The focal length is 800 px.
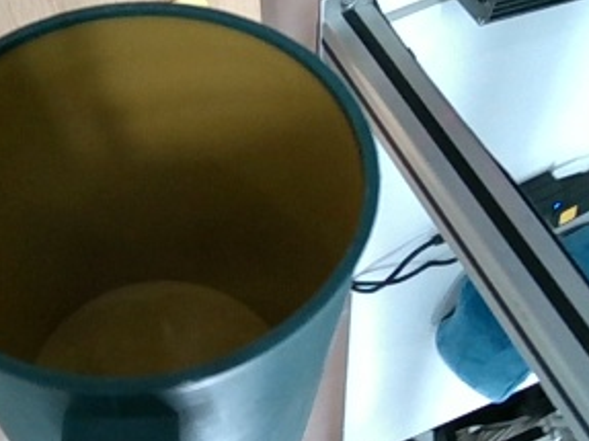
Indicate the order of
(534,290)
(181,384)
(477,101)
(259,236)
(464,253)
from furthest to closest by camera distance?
(477,101), (464,253), (534,290), (259,236), (181,384)

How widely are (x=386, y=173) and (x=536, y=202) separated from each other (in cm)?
25.2

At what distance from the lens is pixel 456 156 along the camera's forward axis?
1.672 ft

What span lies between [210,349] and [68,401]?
0.088 m

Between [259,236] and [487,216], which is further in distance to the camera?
[487,216]

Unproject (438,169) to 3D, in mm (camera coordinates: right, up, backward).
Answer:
(86, 31, -508)

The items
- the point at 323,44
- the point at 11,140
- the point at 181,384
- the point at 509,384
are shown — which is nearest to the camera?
the point at 181,384

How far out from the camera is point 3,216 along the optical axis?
0.158 metres

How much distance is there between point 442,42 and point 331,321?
0.596 m

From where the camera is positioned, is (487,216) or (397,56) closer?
(487,216)

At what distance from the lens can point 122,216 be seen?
7.17 inches

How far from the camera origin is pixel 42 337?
19.0cm

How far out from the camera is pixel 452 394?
1542 millimetres

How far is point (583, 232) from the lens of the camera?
1108mm

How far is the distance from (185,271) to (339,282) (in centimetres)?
8.9

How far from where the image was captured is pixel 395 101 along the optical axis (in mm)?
541

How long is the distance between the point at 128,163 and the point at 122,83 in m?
0.021

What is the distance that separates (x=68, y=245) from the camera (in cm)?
18.0

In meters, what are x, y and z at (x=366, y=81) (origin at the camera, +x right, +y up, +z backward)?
(0.047, 0.094, -0.557)

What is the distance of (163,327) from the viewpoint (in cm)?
19.9

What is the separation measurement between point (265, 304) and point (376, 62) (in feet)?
1.278

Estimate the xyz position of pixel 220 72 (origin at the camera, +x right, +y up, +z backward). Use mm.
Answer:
(-15, 28, -155)

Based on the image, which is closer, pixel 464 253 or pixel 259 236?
pixel 259 236
